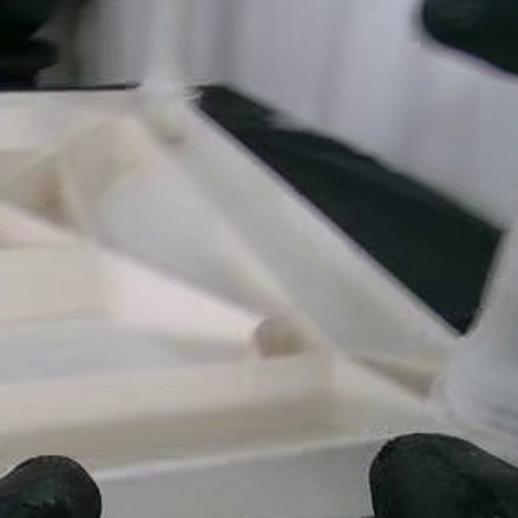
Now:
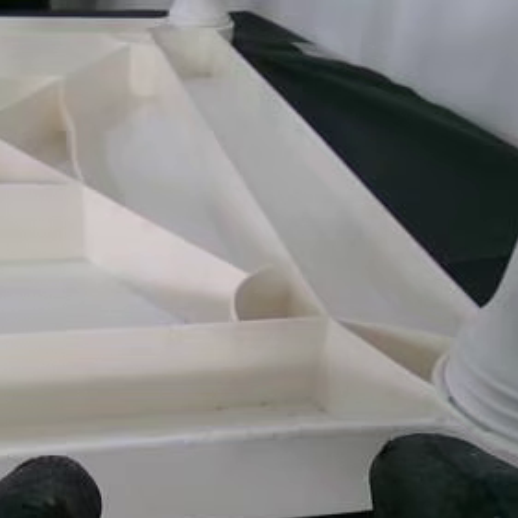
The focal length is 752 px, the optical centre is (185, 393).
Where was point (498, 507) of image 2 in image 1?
on the gripper
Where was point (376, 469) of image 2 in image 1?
on the gripper
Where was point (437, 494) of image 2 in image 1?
on the gripper
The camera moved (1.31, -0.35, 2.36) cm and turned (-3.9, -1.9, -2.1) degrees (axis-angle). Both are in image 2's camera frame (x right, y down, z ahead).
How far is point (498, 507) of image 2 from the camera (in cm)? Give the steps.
In image 1: it moves with the camera, so can't triangulate
Estimated depth ≈ 7.3 cm
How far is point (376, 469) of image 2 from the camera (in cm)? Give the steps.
In image 1: it moves with the camera, so can't triangulate
Estimated depth ≈ 9.9 cm
